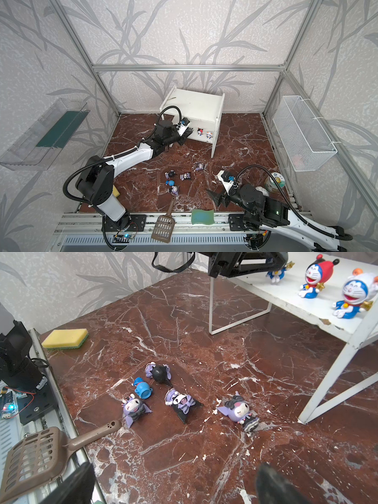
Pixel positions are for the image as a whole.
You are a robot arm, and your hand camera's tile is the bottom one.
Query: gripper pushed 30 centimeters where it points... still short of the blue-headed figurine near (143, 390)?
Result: No.
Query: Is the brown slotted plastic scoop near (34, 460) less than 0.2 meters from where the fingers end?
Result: No.
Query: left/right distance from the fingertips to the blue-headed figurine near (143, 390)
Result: Should be 5.5 centimeters left.
